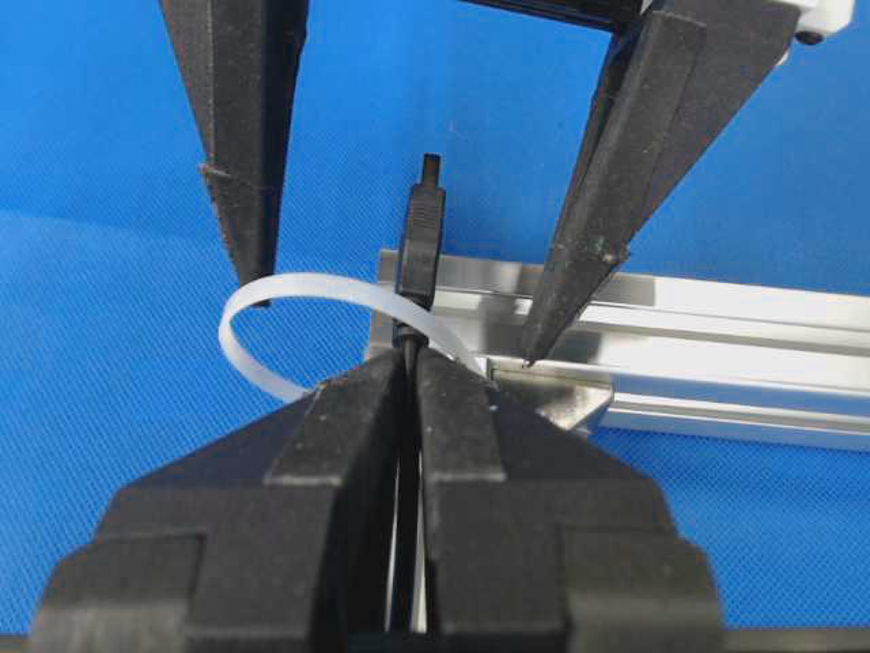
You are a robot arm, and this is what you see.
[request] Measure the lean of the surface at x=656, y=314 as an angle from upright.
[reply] 79°
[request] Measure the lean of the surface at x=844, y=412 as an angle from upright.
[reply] 5°
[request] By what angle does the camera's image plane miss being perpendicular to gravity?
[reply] 35°
